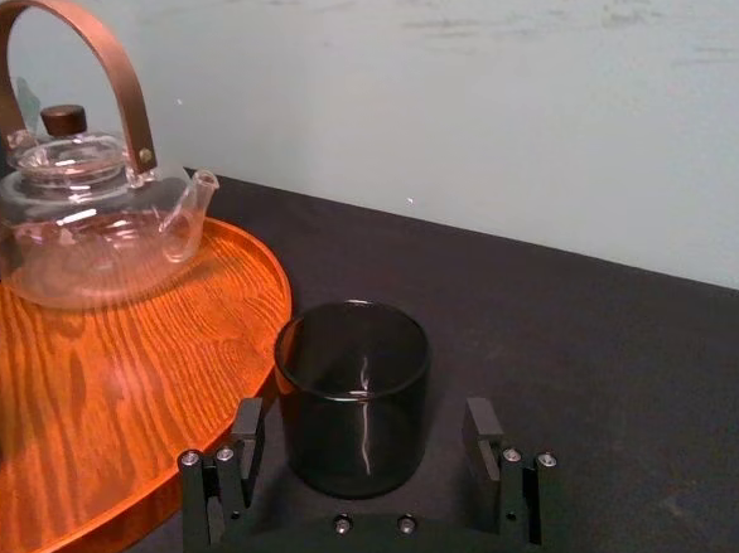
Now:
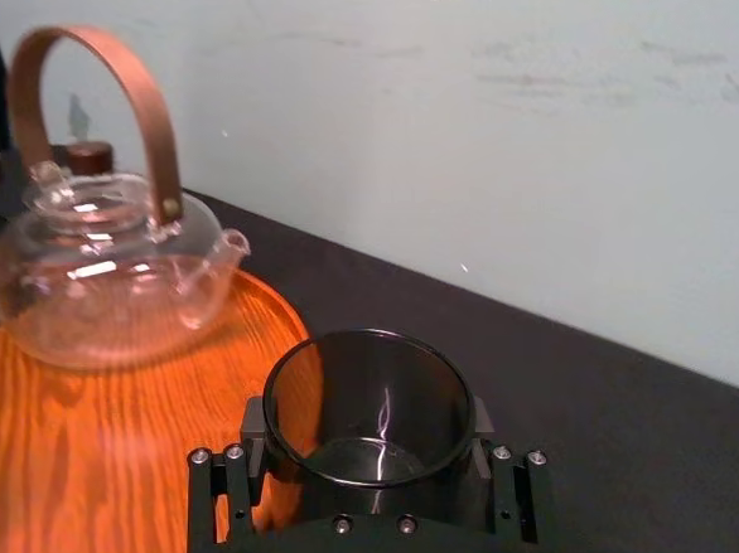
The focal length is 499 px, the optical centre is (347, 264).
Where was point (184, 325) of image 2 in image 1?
[168, 260]
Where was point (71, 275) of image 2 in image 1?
[60, 223]
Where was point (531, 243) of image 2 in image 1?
[464, 169]
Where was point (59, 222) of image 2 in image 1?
[43, 177]
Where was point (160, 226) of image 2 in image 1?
[138, 174]
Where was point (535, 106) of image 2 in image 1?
[455, 46]
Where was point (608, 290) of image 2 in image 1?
[531, 202]
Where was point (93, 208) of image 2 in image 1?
[73, 162]
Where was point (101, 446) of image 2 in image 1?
[109, 363]
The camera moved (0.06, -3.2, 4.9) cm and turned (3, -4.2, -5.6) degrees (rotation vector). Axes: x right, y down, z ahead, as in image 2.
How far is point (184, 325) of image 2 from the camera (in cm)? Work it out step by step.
In image 1: (168, 260)
Lens distortion: small
Without the rotation = (168, 260) rotated by (-3, 4.2, 5.6) degrees = (208, 271)
Shift in y = 271 - 325 = -54 px
Pixels from centre = 271 - 264 = 7 px
Depth = (focal length * move down - pixels from centre * move ahead) / shift = (499 * (-3.2) - 7 * 4.9) / (-54) = (-1596.8 - 34.3) / (-54) = -1631.1 / (-54) = 30.2 cm
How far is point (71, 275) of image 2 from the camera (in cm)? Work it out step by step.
In image 1: (60, 223)
Lens distortion: small
Without the rotation = (60, 223) rotated by (-3, 4.2, 5.6) degrees = (112, 225)
Shift in y = 225 - 275 = -50 px
Pixels from centre = 225 - 264 = -39 px
Depth = (focal length * move down - pixels from centre * move ahead) / shift = (499 * (-3.2) - (-39) * 4.9) / (-50) = (-1596.8 - (-191.1)) / (-50) = -1405.7 / (-50) = 28.1 cm
